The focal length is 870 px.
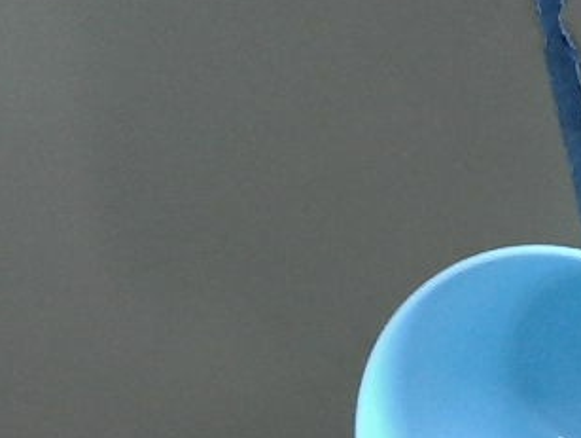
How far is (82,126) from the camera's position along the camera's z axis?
31.1 cm

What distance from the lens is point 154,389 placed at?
0.304 m

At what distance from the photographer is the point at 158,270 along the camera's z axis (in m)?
0.301

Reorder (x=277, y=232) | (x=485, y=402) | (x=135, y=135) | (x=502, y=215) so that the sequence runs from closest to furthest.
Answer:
1. (x=485, y=402)
2. (x=502, y=215)
3. (x=277, y=232)
4. (x=135, y=135)

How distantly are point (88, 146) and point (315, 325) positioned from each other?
0.102m

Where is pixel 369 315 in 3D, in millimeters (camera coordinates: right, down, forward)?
(24, 29, 268)

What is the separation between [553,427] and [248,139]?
0.416 feet

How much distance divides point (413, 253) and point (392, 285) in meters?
0.012

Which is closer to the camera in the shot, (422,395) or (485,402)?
(422,395)

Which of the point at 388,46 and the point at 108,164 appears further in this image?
the point at 108,164

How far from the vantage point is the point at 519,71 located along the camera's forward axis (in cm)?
24.3

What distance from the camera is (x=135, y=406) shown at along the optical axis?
30.7 cm

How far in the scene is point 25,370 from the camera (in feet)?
1.073

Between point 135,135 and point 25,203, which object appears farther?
point 25,203

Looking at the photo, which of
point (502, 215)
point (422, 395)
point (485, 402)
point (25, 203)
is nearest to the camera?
point (422, 395)

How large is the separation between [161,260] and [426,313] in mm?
133

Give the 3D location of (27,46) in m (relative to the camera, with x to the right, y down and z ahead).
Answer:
(-0.092, -0.061, 0.320)

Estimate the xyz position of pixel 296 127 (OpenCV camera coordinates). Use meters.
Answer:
(0.002, -0.029, 0.276)

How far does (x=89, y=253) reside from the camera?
31.3 centimetres

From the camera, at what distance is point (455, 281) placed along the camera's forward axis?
0.607ft

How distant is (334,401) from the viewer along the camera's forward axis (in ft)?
0.902

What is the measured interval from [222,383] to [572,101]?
14.2 centimetres

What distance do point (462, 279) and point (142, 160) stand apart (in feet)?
0.481
